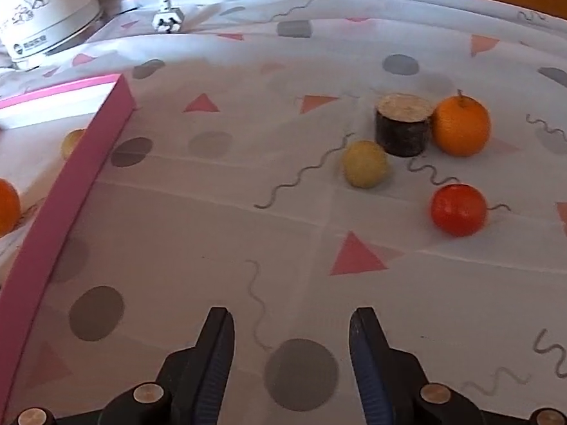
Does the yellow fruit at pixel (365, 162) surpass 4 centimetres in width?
no
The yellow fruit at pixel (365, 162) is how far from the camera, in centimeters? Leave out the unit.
21.2
